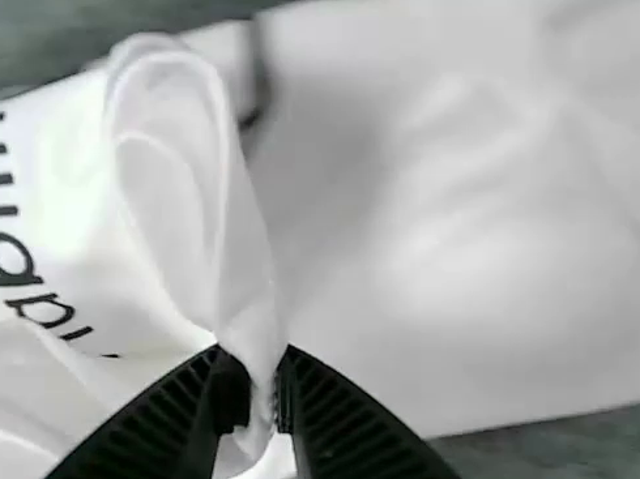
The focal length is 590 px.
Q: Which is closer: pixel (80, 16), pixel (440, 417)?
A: pixel (80, 16)
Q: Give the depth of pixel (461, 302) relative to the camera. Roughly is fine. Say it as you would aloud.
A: seventeen centimetres
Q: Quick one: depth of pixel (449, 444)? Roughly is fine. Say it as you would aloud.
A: nineteen centimetres
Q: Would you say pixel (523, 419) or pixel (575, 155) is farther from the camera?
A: pixel (523, 419)
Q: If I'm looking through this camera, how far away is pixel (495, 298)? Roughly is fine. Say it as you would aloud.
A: seventeen centimetres
